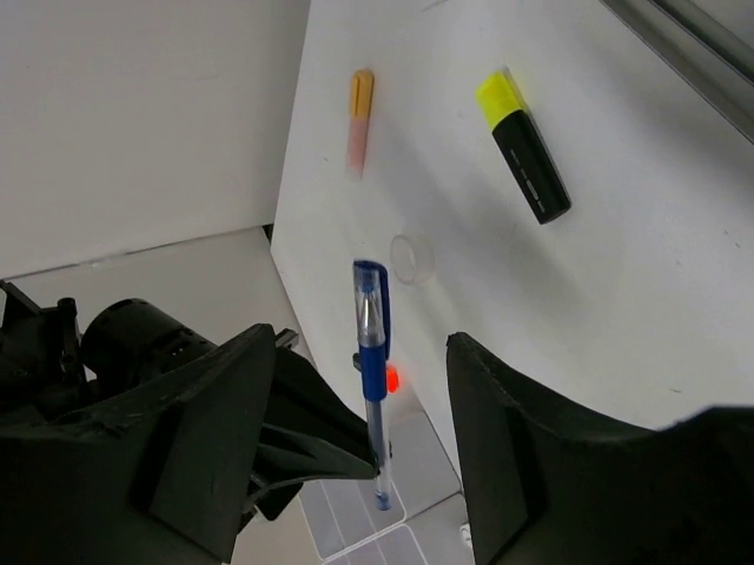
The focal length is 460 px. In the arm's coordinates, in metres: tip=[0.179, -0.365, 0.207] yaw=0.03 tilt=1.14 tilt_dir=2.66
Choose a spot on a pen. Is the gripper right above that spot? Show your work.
Pen: pixel (370, 276)
Where the gripper would land: (701, 249)
Gap right in the image ≈ -0.015 m
Gap up in the image ≈ 0.014 m, ignoring height (the point only appears below the landing spot because of the viewpoint)
Image right, in the arm's axes = (cos(yaw), sin(yaw)) = (cos(0.03), sin(0.03)) = (1.000, 0.030)
Image up, in the arm's axes = (-sin(yaw), cos(yaw)) = (-0.030, 1.000)
Move = gap right · image right + gap up · image up = -0.015 · (1.000, 0.030) + 0.014 · (-0.030, 1.000) = (-0.015, 0.014) m
New position = tip + move = (0.179, -0.365) + (-0.015, 0.014) = (0.164, -0.351) m
Distance to move = √((-0.015)² + 0.014²) = 0.021 m
Lined up (within 0.02 m)? 0.021 ≥ 0.02, so no
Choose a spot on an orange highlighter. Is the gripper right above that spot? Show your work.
Orange highlighter: pixel (362, 81)
Where the gripper would land: (701, 249)
Gap right in the image ≈ -0.334 m
Gap up in the image ≈ 0.075 m
Image right, in the arm's axes = (cos(yaw), sin(yaw)) = (cos(0.03), sin(0.03)) = (1.000, 0.030)
Image up, in the arm's axes = (-sin(yaw), cos(yaw)) = (-0.030, 1.000)
Move = gap right · image right + gap up · image up = -0.334 · (1.000, 0.030) + 0.075 · (-0.030, 1.000) = (-0.336, 0.065) m
New position = tip + move = (0.179, -0.365) + (-0.336, 0.065) = (-0.157, -0.300) m
Distance to move = √((-0.336)² + 0.065²) = 0.342 m
Lined up (within 0.02 m)? 0.342 ≥ 0.02, so no
